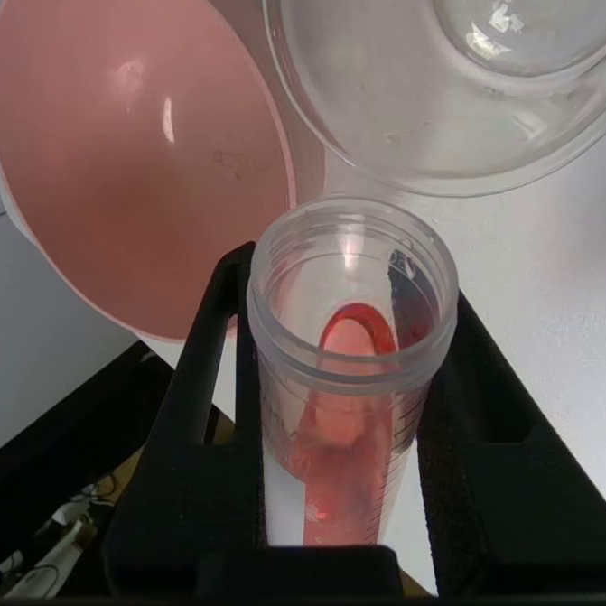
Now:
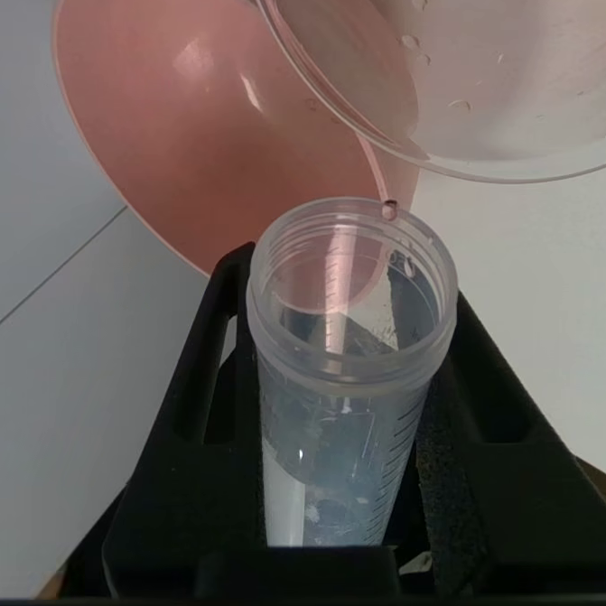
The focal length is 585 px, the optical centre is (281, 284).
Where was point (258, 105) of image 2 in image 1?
[171, 137]
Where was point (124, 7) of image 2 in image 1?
[78, 4]
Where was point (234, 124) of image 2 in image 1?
[141, 152]
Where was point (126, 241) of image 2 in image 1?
out of view
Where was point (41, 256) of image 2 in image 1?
out of view
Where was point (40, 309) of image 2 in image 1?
out of view
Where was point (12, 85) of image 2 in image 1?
out of view
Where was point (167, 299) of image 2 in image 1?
out of view
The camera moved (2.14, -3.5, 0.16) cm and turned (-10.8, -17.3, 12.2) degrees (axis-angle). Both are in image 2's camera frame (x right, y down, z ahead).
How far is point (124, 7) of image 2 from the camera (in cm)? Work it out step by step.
Same point in image 1: (78, 4)
Lens distortion: small
Without the rotation = (78, 4) rotated by (10.8, 17.3, -12.2) degrees = (183, -84)
Parallax in y = -84 - 7 = -91 px
Pixels from centre = -84 - 284 = -368 px
Depth = (focal length * move down - pixels from centre * move ahead) / parallax = (585 * (-3.5) - (-368) * 0.16) / (-91) = (-2047.5 - (-58.88)) / (-91) = -1988.62 / (-91) = 21.9 cm
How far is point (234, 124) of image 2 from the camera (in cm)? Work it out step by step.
Same point in image 1: (141, 152)
Lens distortion: small
Without the rotation = (141, 152) rotated by (10.8, 17.3, -12.2) degrees = (279, 52)
Parallax in y = 52 - 124 = -72 px
Pixels from centre = 52 - 284 = -232 px
Depth = (focal length * move down - pixels from centre * move ahead) / parallax = (585 * (-3.5) - (-232) * 0.16) / (-72) = (-2047.5 - (-37.12)) / (-72) = -2010.38 / (-72) = 27.9 cm
